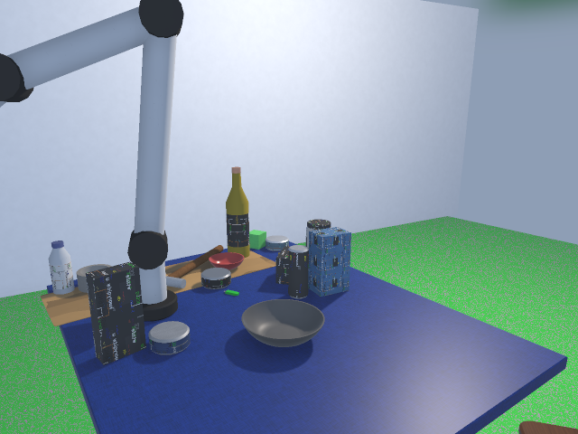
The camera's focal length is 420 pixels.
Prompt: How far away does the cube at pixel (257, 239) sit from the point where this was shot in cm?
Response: 148.3 centimeters.

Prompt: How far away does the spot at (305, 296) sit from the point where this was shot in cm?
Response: 110.6 centimeters.

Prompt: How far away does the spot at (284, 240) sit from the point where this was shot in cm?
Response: 147.8 centimeters.

